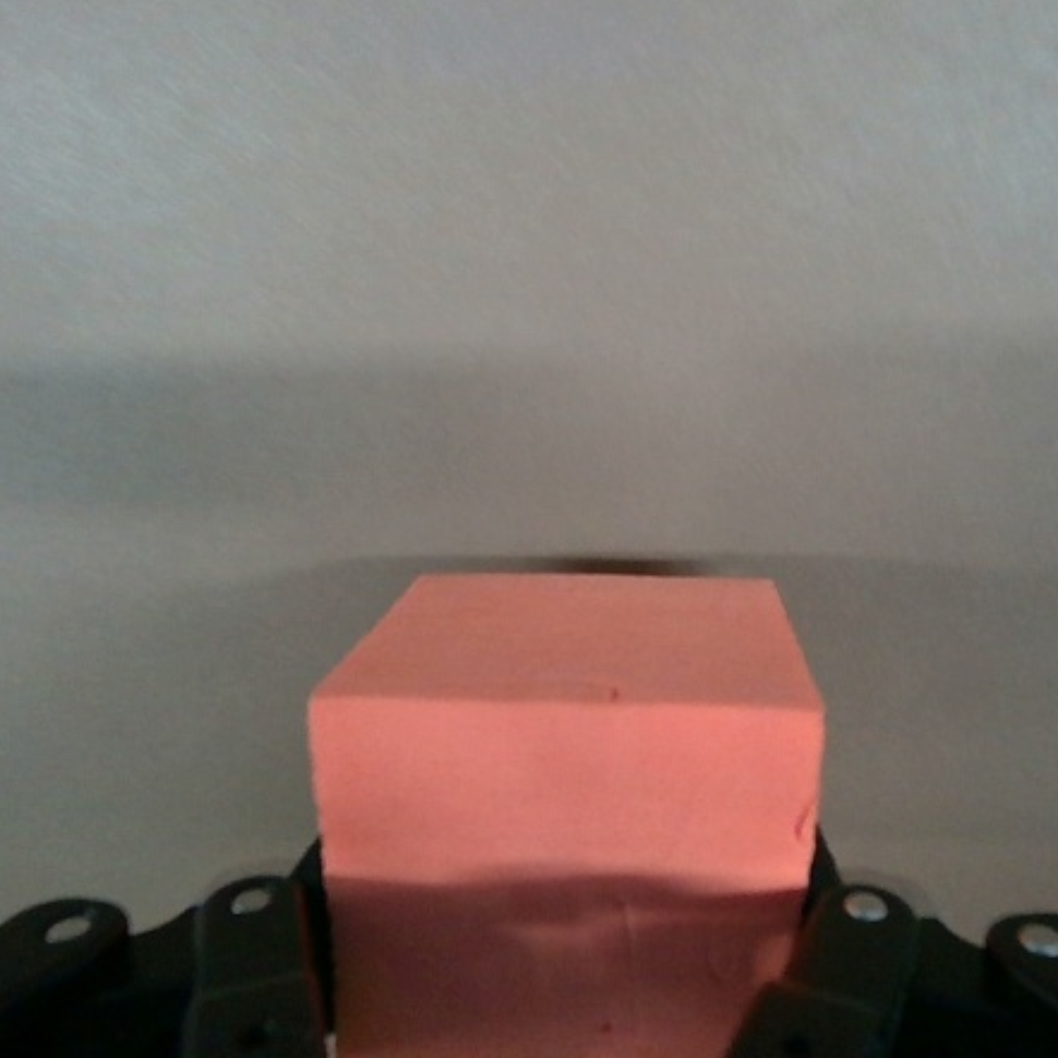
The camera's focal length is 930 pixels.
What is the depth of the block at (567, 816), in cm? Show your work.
True span ≈ 6.0 cm
Edge pixels: (320, 816), (814, 816)
Span in pixels = 814 - 320 = 494 px
Distance = focal length * true span / span in pixels = 930 * 6.0 / 494 = 11.3 cm
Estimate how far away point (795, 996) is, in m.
0.09
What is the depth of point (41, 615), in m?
0.20
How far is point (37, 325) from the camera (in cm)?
18.6
